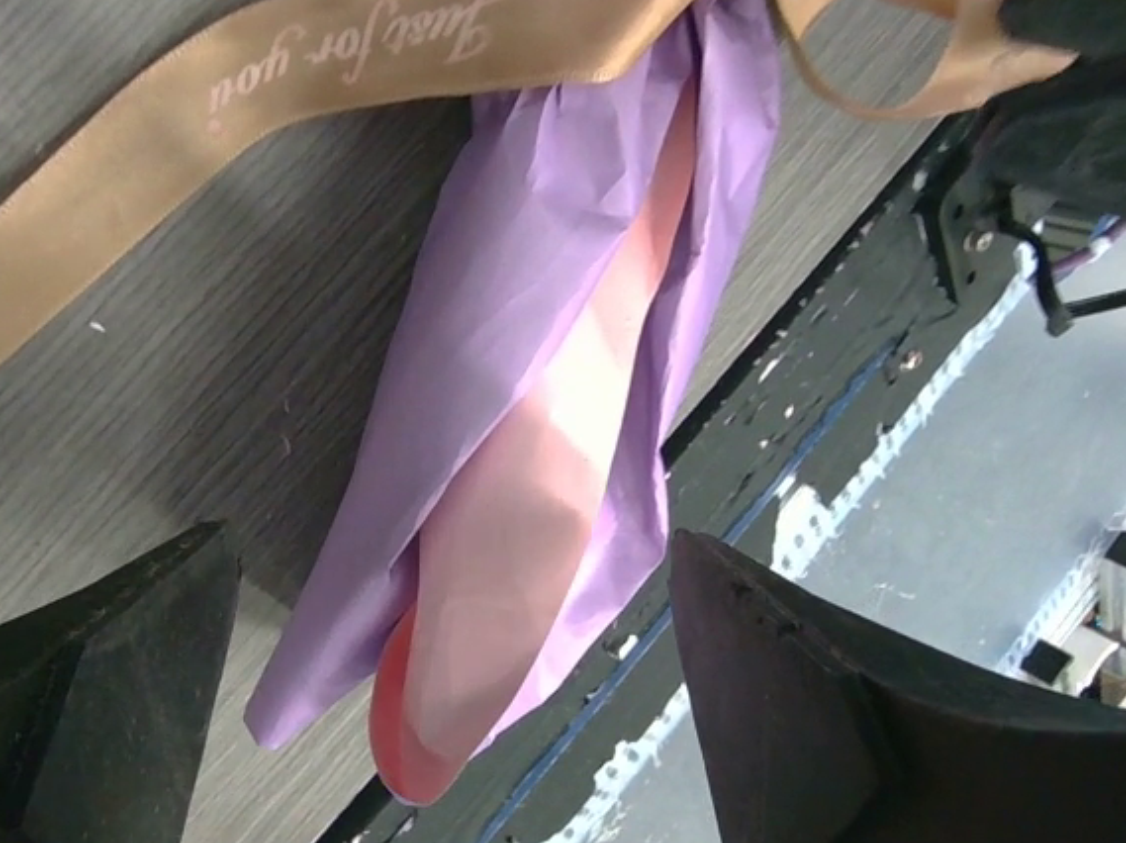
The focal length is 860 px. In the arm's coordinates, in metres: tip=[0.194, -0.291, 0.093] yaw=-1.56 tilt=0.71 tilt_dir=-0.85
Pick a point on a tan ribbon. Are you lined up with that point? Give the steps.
Tan ribbon: at (426, 24)
Going straight down, the gripper lands at: (414, 510)
Error right in the picture ≈ 0.023 m
Error up in the picture ≈ 0.082 m
Picture right, in the arm's axes = (cos(yaw), sin(yaw)) = (cos(-1.56), sin(-1.56)) = (0.011, -1.000)
Picture up, in the arm's axes = (-sin(yaw), cos(yaw)) = (1.000, 0.011)
Move = error right × picture right + error up × picture up = 0.023 × (0.011, -1.000) + 0.082 × (1.000, 0.011) = (0.082, -0.022) m
New position = tip + move = (0.194, -0.291) + (0.082, -0.022) = (0.276, -0.313) m
Length of the move = √(0.082² + (-0.022)²) = 0.085 m
Lined up (within 0.02 m)? 0.085 ≥ 0.02, so no
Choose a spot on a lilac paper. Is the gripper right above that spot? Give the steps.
Lilac paper: at (543, 192)
Going straight down, the gripper lands at: (414, 510)
Error right in the picture ≈ 0.032 m
Error up in the picture ≈ 0.054 m
Picture right, in the arm's axes = (cos(yaw), sin(yaw)) = (cos(-1.56), sin(-1.56)) = (0.011, -1.000)
Picture up, in the arm's axes = (-sin(yaw), cos(yaw)) = (1.000, 0.011)
Move = error right × picture right + error up × picture up = 0.032 × (0.011, -1.000) + 0.054 × (1.000, 0.011) = (0.054, -0.031) m
New position = tip + move = (0.194, -0.291) + (0.054, -0.031) = (0.248, -0.322) m
Length of the move = √(0.054² + (-0.031)²) = 0.062 m
Lined up (within 0.02 m)? 0.062 ≥ 0.02, so no
